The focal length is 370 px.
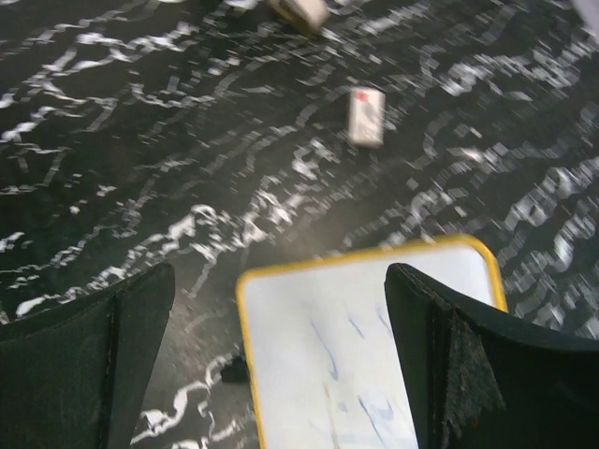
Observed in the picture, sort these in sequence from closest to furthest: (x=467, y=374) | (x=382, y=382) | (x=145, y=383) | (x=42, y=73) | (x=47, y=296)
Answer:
(x=467, y=374), (x=145, y=383), (x=382, y=382), (x=47, y=296), (x=42, y=73)

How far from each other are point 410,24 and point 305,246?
10.85 inches

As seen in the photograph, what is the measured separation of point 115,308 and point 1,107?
0.38 m

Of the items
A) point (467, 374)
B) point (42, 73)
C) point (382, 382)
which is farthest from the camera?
point (42, 73)

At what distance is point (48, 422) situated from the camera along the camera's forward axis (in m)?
0.07

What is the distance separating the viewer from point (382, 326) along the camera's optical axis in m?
0.27

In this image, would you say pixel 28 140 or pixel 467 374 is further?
pixel 28 140

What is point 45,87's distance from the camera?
36.5 centimetres

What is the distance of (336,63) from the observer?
395 millimetres

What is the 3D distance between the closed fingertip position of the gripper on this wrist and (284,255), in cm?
21.8

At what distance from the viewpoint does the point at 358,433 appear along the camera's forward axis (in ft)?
0.91

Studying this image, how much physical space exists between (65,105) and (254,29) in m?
0.21

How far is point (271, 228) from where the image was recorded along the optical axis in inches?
14.54

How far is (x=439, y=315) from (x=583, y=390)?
4.3 cm

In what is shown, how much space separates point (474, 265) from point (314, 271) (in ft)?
0.39

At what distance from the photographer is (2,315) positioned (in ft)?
1.11

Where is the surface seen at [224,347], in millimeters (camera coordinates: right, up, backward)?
(-73, -115, -353)

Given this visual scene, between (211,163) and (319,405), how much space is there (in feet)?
0.81

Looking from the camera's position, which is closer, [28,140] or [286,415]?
[286,415]

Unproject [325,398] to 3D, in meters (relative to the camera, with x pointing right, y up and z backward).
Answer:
(0.020, -0.136, -0.292)

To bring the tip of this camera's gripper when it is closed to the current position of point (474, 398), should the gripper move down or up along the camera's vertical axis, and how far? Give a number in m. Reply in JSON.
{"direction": "down", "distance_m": 0.020}

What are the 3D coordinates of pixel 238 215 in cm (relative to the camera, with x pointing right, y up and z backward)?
(-6.2, 1.2, -36.8)

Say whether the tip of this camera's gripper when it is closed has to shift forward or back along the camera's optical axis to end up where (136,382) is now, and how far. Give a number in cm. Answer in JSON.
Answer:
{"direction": "back", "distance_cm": 3.7}

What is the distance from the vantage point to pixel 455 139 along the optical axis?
398 mm

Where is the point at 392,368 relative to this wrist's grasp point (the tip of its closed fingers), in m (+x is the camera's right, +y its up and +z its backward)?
(0.075, -0.085, -0.117)

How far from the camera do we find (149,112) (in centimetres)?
37.1

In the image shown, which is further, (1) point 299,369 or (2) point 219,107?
(2) point 219,107
